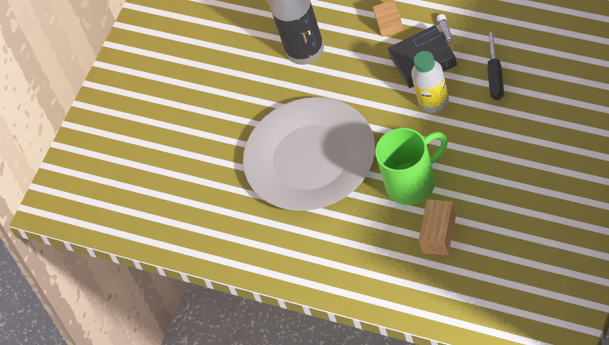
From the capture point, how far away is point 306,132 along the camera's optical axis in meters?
3.061

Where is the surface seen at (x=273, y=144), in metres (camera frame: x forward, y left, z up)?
(3.059, 0.047, 0.044)

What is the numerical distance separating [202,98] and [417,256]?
0.466 metres

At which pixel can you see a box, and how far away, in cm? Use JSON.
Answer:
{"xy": [418, 44], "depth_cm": 308.1}

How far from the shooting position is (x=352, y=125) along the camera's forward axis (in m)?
3.042

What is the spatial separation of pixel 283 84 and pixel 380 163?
29.6cm

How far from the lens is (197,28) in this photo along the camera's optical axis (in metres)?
3.215

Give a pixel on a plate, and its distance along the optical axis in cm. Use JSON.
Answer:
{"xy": [309, 154], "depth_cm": 303.9}

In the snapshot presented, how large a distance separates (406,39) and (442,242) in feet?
1.249

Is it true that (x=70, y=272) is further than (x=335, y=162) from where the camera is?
Yes

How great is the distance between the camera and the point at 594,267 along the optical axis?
112.04 inches

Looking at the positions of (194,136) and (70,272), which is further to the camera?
(70,272)

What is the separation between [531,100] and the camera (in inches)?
118.84

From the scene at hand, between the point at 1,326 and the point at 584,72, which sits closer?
the point at 584,72

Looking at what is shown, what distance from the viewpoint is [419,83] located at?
2980mm

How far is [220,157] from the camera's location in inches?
120.92

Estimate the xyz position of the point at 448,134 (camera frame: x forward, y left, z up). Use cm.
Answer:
(301.4, -21.9, 5.7)

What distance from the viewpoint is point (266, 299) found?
2937mm

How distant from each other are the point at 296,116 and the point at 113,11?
1.268 ft
